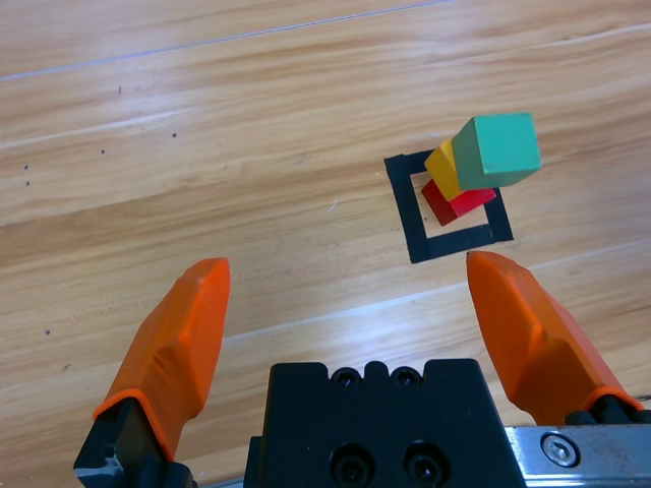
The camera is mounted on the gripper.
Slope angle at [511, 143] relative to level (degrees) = 1
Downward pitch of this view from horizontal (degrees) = 80
